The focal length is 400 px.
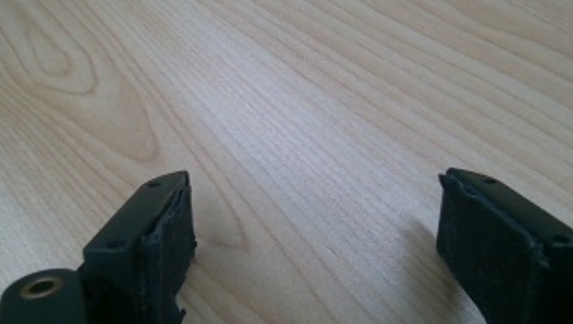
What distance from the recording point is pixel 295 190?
0.115 metres

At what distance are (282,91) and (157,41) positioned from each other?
5.2cm

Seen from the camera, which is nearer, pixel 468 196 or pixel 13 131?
pixel 468 196

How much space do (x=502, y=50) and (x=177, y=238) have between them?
13.2 centimetres

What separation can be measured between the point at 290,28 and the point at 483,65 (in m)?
0.070

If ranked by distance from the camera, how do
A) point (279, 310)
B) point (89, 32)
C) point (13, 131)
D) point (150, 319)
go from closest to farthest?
point (150, 319) < point (279, 310) < point (13, 131) < point (89, 32)

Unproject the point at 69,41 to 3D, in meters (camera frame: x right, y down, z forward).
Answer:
(-0.080, -0.044, 0.146)

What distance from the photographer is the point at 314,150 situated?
4.81 inches

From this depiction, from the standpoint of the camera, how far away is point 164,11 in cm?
15.5

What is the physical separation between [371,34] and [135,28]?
8.8cm

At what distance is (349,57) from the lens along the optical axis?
143 mm

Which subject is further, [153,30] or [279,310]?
[153,30]

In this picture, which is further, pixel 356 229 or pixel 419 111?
pixel 419 111

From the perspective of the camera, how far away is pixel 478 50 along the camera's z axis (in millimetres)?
145

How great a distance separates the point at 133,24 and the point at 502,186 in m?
0.136

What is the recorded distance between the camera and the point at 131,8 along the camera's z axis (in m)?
0.156

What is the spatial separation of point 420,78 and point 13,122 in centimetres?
13.5

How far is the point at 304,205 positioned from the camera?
11.3cm

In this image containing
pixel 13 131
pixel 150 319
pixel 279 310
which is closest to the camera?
pixel 150 319

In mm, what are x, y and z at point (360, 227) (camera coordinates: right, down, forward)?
(20, 18, 109)

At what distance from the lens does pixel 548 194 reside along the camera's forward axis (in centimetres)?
11.5

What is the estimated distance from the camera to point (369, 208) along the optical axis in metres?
0.112

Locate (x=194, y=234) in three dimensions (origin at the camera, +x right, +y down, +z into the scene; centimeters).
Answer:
(-2.4, 1.9, 10.6)
